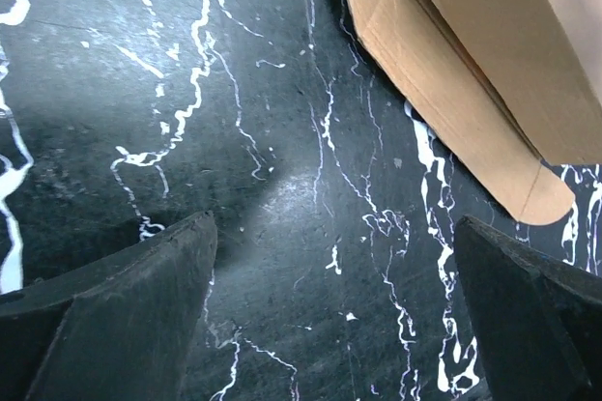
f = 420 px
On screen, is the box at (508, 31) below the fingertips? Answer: No.
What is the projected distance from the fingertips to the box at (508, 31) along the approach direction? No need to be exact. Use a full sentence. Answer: Depth-wise, along the approach, the box at (508, 31) lies in front of the fingers by 4 inches.
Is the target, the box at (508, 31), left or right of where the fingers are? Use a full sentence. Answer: With the gripper as reference, the box at (508, 31) sits to the right.
